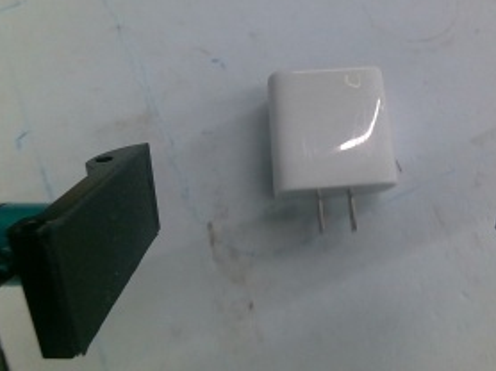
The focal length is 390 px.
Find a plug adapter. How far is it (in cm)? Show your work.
Position in the image: (330, 132)
Edge pixels: (272, 153), (392, 146)
Size in pixels = sqrt((392 - 272)^2 + (153 - 146)^2) = 120 px
Real size: about 4.5 cm
Distance from the camera = focal length * real size / size in pixels = 390 * 4.5 / 120 = 14.6 cm
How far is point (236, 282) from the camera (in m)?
0.157
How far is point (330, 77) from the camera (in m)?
0.149
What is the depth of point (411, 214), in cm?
16.6
